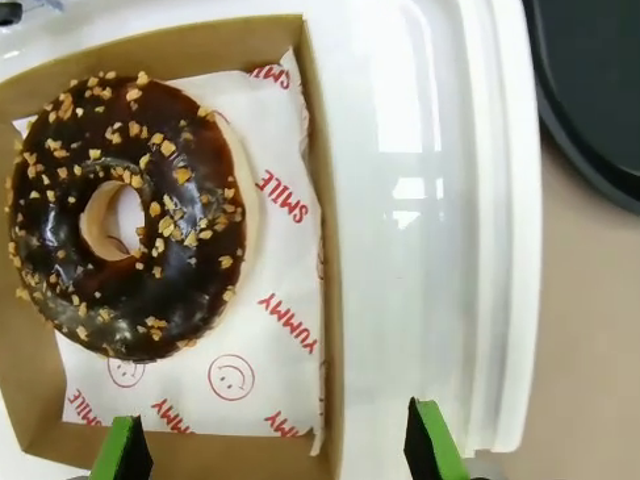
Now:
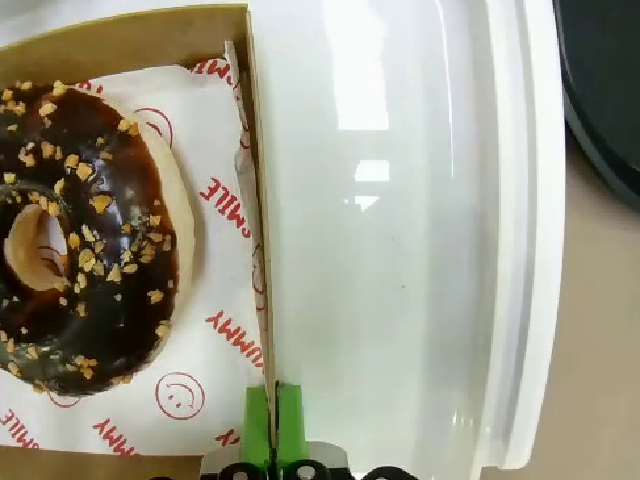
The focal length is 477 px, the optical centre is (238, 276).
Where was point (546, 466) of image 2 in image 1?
[541, 462]
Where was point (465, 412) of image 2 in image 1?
[457, 401]
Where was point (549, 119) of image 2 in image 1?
[523, 127]
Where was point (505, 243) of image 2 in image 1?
[487, 241]
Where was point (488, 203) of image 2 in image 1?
[472, 204]
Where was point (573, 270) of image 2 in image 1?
[561, 269]
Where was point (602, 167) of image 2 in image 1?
[584, 171]
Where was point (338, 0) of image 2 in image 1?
[337, 25]
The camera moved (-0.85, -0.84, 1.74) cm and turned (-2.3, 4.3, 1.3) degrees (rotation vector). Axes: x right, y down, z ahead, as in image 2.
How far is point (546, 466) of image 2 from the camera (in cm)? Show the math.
Match in image 1: (541, 462)
Lens distortion: too large to triangulate
Depth ≈ 14.9 cm
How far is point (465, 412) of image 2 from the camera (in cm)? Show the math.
Match in image 1: (457, 401)
Lens distortion: too large to triangulate
Depth ≈ 13.9 cm
